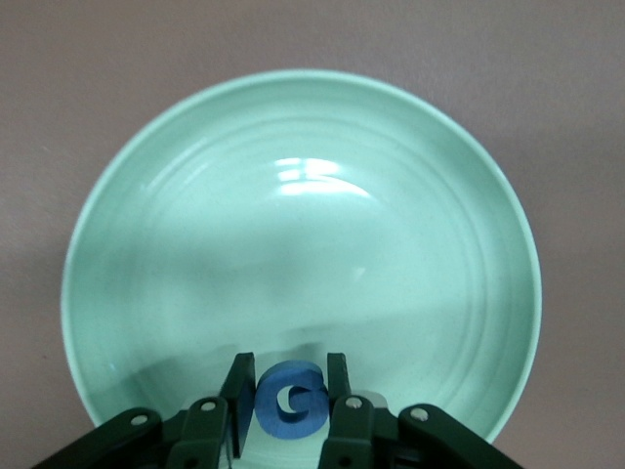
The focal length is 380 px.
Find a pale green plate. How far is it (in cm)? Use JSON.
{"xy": [300, 214], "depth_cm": 17.0}
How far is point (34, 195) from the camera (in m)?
0.167
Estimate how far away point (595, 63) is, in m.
0.172
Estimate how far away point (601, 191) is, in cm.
18.0
